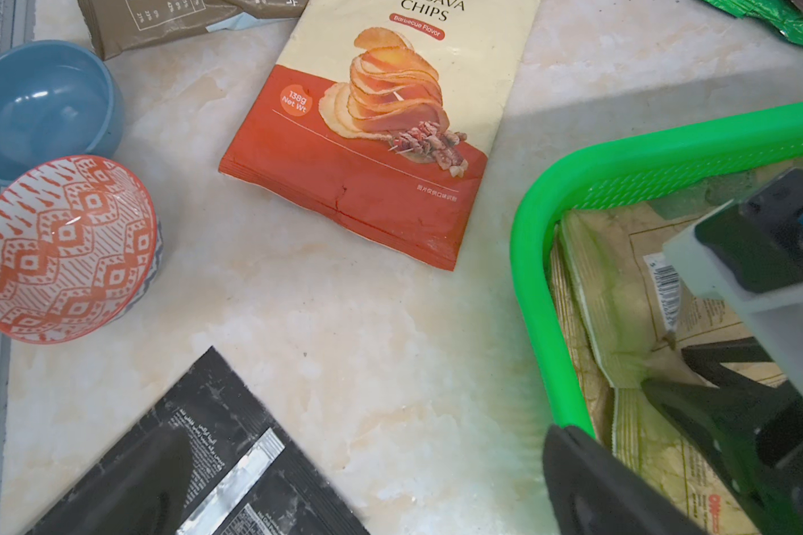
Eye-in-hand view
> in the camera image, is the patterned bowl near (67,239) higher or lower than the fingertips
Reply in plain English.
The patterned bowl near (67,239) is higher in the camera image.
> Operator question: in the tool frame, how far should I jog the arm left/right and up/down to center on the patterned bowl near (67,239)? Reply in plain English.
Aligning the claw with the patterned bowl near (67,239) in the gripper's frame takes 208 millimeters left and 49 millimeters down.
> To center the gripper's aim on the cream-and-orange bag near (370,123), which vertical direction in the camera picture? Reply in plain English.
To be aimed dead at the cream-and-orange bag, I should move in my camera view up.
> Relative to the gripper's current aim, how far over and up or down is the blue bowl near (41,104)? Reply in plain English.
Relative to where the gripper currently aims, the blue bowl near (41,104) lies 258 millimeters left and 25 millimeters up.
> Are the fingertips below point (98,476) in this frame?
No.
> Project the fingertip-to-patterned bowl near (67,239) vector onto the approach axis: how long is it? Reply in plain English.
Along the gripper's pointing direction, the patterned bowl near (67,239) lies ahead of the fingertips by 178 millimeters.
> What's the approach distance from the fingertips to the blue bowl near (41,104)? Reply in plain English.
In the pointing direction, the distance still to close between the jaws and the blue bowl near (41,104) is 257 millimeters.
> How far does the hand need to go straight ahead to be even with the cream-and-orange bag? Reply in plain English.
To be level with the cream-and-orange bag, the gripper must still advance 242 millimeters.
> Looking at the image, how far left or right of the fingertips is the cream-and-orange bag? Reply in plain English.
Seen from the wrist camera, the cream-and-orange bag is offset from the fingertips by 13 millimeters right.
